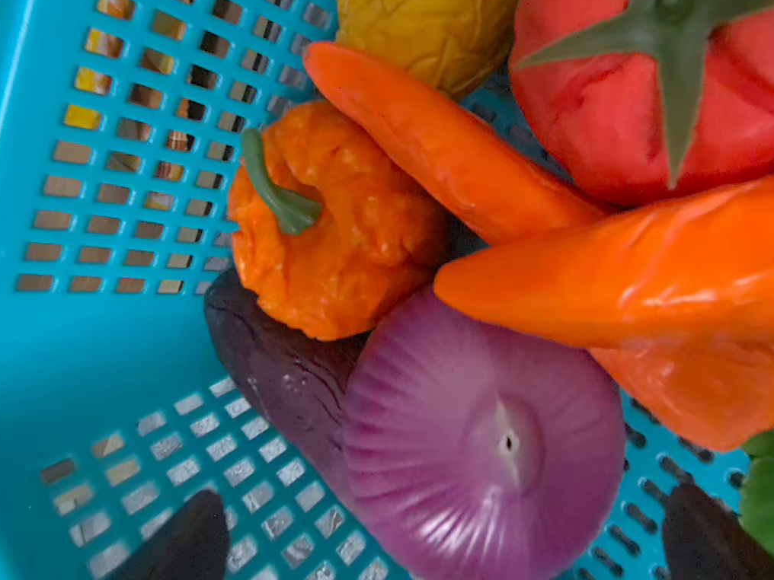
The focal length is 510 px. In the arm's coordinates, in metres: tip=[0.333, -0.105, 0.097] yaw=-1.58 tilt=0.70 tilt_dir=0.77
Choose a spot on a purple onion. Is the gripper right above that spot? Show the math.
Purple onion: pixel (481, 448)
Going straight down, the gripper lands at: (492, 461)
Gap right in the image ≈ -0.003 m
Gap up in the image ≈ 0.002 m
Image right, in the arm's axes = (cos(yaw), sin(yaw)) = (cos(-1.58), sin(-1.58)) = (-0.009, -1.000)
Image up, in the arm's axes = (-sin(yaw), cos(yaw)) = (1.000, -0.009)
Move = gap right · image right + gap up · image up = -0.003 · (-0.009, -1.000) + 0.002 · (1.000, -0.009) = (0.002, 0.003) m
Goal = tip + move = (0.333, -0.105) + (0.002, 0.003) = (0.335, -0.102) m
Length of the move = √(0.002² + 0.003²) = 0.004 m
Lined up (within 0.02 m)? 0.004 < 0.02, so yes
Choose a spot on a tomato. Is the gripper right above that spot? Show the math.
Tomato: pixel (718, 5)
Going straight down, the gripper lands at: (492, 461)
Gap right in the image ≈ 0.046 m
Gap up in the image ≈ 0.084 m
Image right, in the arm's axes = (cos(yaw), sin(yaw)) = (cos(-1.58), sin(-1.58)) = (-0.009, -1.000)
Image up, in the arm's axes = (-sin(yaw), cos(yaw)) = (1.000, -0.009)
Move = gap right · image right + gap up · image up = 0.046 · (-0.009, -1.000) + 0.084 · (1.000, -0.009) = (0.084, -0.047) m
Goal = tip + move = (0.333, -0.105) + (0.084, -0.047) = (0.417, -0.152) m
Length of the move = √(0.084² + (-0.047)²) = 0.096 m
Lined up (within 0.02 m)? 0.096 ≥ 0.02, so no
